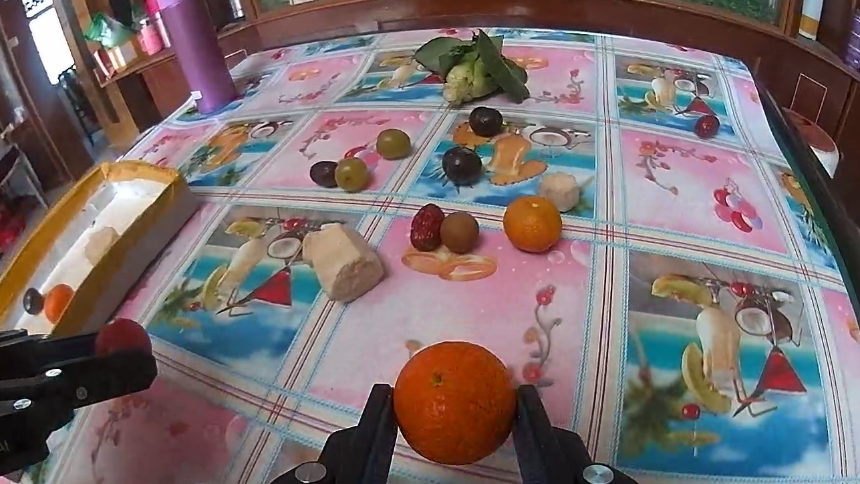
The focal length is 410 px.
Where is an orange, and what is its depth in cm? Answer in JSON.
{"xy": [454, 393], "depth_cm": 10.0}
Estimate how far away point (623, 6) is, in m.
0.86
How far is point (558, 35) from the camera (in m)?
0.41
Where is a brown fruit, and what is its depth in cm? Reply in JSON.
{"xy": [458, 227], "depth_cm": 22.0}
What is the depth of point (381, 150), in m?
0.29
